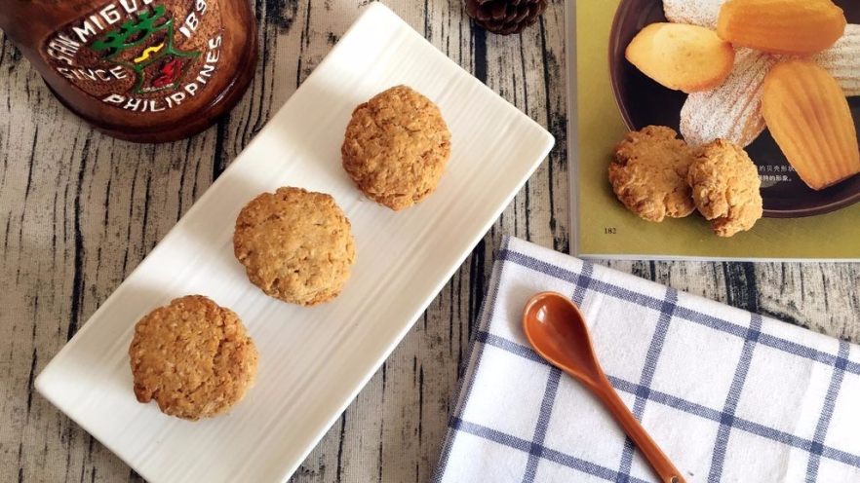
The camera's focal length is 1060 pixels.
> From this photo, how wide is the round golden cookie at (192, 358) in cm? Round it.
Best guess: 5 centimeters.
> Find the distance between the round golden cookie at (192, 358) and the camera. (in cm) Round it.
Depth: 41 centimeters.
